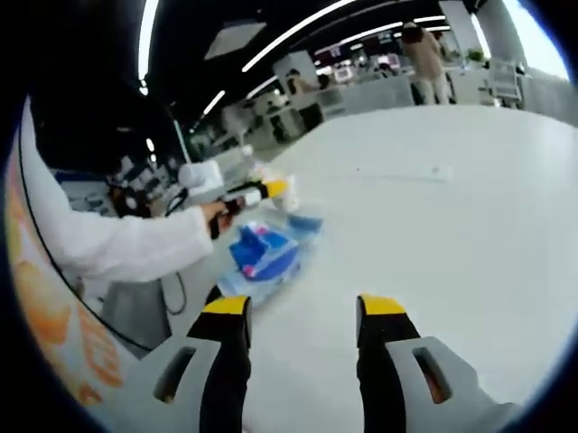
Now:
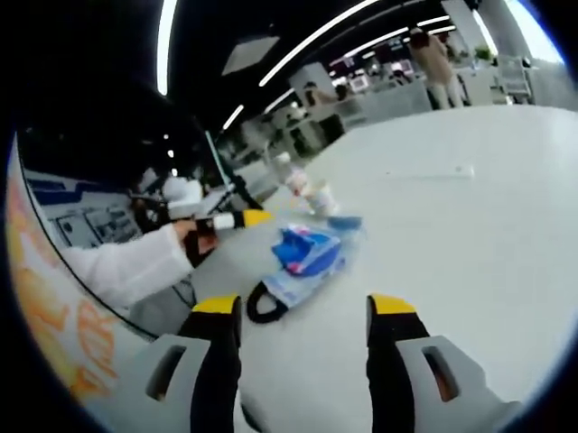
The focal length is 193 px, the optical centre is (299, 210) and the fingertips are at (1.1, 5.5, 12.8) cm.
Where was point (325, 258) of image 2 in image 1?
[280, 262]
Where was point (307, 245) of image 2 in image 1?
[262, 248]
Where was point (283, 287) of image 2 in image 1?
[236, 291]
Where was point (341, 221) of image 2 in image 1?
[301, 221]
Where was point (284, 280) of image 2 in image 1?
[238, 283]
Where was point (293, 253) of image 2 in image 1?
[249, 254]
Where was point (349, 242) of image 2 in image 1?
[306, 245]
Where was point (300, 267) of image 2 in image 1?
[254, 271]
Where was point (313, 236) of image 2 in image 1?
[269, 238]
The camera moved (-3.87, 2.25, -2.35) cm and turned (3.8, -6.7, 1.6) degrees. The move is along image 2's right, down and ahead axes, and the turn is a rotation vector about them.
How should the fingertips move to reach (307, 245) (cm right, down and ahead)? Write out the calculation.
In image 1: (262, 248)
Lens distortion: too large to triangulate
Estimated depth ≈ 34.1 cm
Right of the camera = (x - centre x) · depth / focal length = (307 - 299) · 34.1 / 193 = 1.4 cm
Down from the camera = (y - centre y) · depth / focal length = (245 - 210) · 34.1 / 193 = 6.2 cm
Offset = (right, down, depth) - fingertips = (1.4, 6.2, 34.1) - (1.1, 5.5, 12.8) = (0.3, 0.7, 21.3) cm
If I closed now, would that point be between the fingertips? no
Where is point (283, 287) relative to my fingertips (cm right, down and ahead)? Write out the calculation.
In image 1: (236, 291)
Lens distortion: too large to triangulate
Estimated depth ≈ 30.7 cm
Right of the camera ≈ -2.8 cm
Down from the camera ≈ 13.0 cm
Offset = (right, down, depth) - fingertips = (-2.8, 13.0, 30.7) - (1.1, 5.5, 12.8) = (-3.9, 7.5, 17.9) cm
If I closed now, would that point be between the fingertips? no
